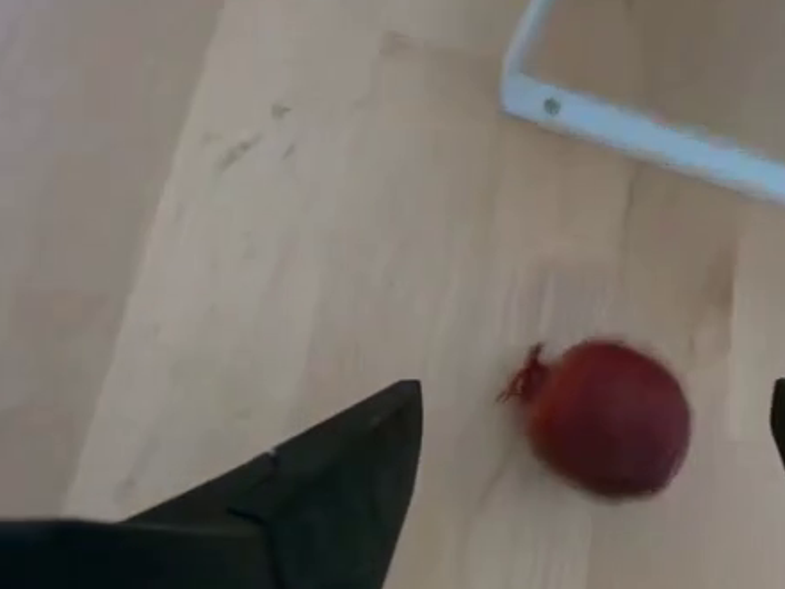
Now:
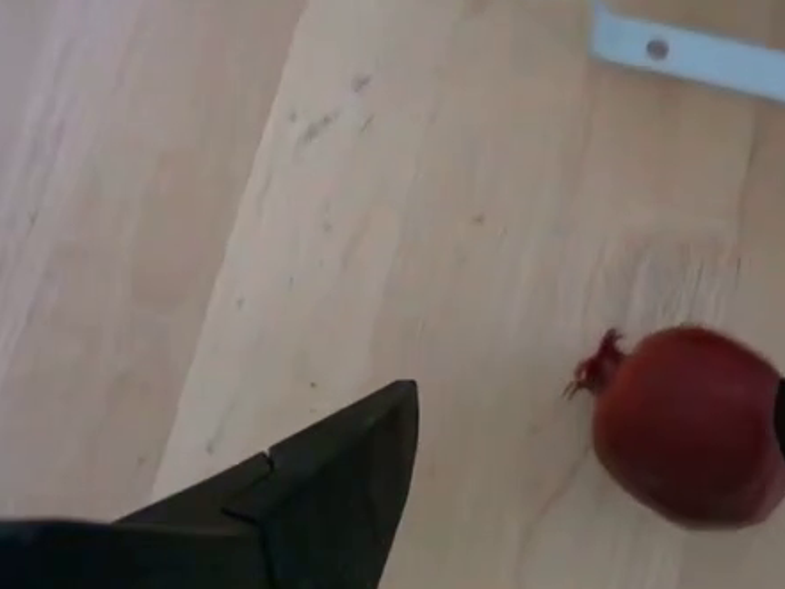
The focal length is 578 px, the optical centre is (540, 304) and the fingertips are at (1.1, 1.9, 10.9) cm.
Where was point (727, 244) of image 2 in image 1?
[612, 273]
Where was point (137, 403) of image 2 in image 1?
[33, 440]
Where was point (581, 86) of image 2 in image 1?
[490, 133]
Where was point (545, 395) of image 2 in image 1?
[472, 402]
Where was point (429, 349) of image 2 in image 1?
[364, 368]
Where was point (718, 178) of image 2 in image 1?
[603, 219]
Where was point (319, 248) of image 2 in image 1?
[241, 273]
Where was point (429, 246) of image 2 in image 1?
[356, 272]
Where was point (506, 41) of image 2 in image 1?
[423, 86]
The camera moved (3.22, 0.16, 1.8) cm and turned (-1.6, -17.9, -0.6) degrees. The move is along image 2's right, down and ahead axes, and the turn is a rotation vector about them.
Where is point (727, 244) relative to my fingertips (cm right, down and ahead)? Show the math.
Match in image 1: (612, 273)
Lens distortion: small
With the camera's turn undone = (612, 273) rotated by (1.6, 17.9, 0.6) degrees = (810, 255)
Disparity in x = 810 - 727 = 83 px
Pixels from centre = 810 - 540 = 270 px
Depth = (focal length * move right - pixels from centre * move ahead) / disparity = (578 * 3.22 - 270 * 1.8) / 83 = (1861.16 - 486) / 83 = 1375.16 / 83 = 16.6 cm
Right of the camera = (x - centre x) * depth / focal length = (727 - 540) * 16.6 / 578 = 5.4 cm
Down from the camera = (y - centre y) * depth / focal length = (244 - 304) * 16.6 / 578 = -1.7 cm
From the fingertips = (right, down, depth) - fingertips = (5.4, -1.7, 16.6) - (1.1, 1.9, 10.9) = (4.3, -3.6, 5.7) cm
Between the fingers? no
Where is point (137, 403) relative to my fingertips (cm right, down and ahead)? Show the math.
Match in image 1: (33, 440)
Lens distortion: small
With the camera's turn undone = (33, 440) rotated by (1.6, 17.9, 0.6) degrees = (291, 397)
Disparity in x = 291 - 137 = 154 px
Pixels from centre = 291 - 540 = -249 px
Depth = (focal length * move right - pixels from centre * move ahead) / disparity = (578 * 3.22 - (-249) * 1.8) / 154 = (1861.16 - (-448.2)) / 154 = 2309.36 / 154 = 15.0 cm
Right of the camera = (x - centre x) * depth / focal length = (137 - 540) * 15.0 / 578 = -10.5 cm
Down from the camera = (y - centre y) * depth / focal length = (403 - 304) * 15.0 / 578 = 2.6 cm
From the fingertips = (right, down, depth) - fingertips = (-10.5, 2.6, 15.0) - (1.1, 1.9, 10.9) = (-11.6, 0.7, 4.1) cm
Between the fingers? no
